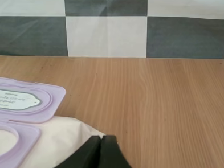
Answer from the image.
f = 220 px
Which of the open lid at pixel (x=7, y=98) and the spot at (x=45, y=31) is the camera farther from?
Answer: The spot at (x=45, y=31).
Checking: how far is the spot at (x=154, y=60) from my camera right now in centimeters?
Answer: 43.3 centimetres.
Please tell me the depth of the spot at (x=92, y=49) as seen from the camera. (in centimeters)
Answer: 44.7 centimetres.
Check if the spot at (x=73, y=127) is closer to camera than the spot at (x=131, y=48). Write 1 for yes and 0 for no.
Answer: 1
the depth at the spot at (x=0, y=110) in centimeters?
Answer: 22.5 centimetres.
